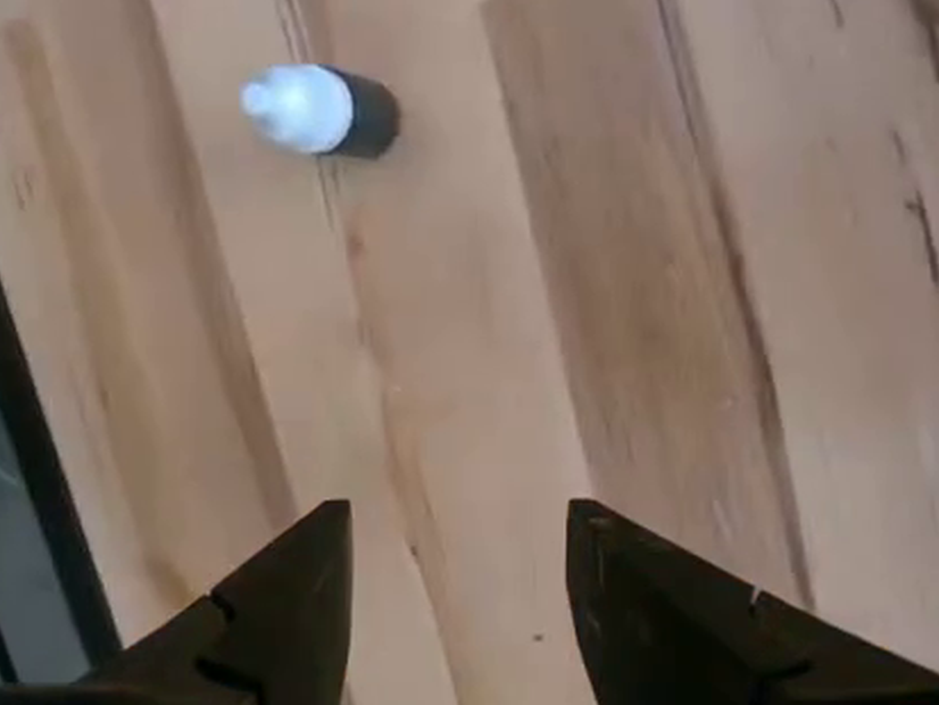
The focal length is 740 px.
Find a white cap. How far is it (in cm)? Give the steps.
Position in the image: (296, 94)
Opposite edges: (296, 64), (296, 151)
Span in pixels = 151 − 64 = 87 px
Real span ≈ 1.7 cm
Distance from the camera = focal length × real span / span in pixels = 740 × 1.7 / 87 = 14.5 cm
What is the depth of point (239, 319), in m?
0.212
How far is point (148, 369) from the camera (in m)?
0.231
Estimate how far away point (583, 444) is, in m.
0.178
